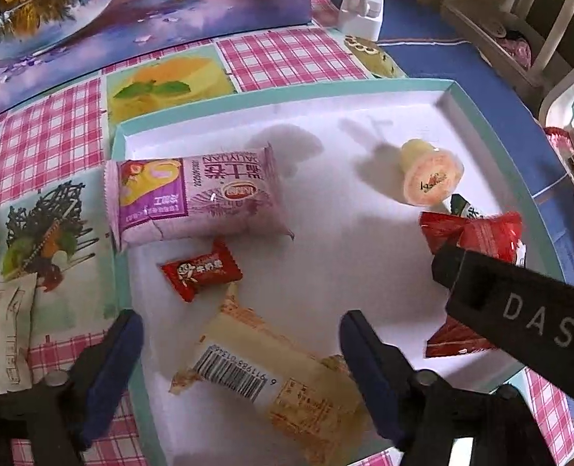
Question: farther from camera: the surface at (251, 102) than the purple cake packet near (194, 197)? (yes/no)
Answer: yes

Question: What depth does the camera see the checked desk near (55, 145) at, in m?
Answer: The checked desk near (55, 145) sits about 0.210 m away.

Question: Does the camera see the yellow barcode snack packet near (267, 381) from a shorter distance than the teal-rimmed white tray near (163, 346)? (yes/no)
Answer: yes

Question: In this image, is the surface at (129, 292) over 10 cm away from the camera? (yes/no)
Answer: yes

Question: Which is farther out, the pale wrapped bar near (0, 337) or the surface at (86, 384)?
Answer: The pale wrapped bar near (0, 337) sits farther back.

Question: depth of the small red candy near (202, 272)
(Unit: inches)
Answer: Somewhere near 6.4 in.

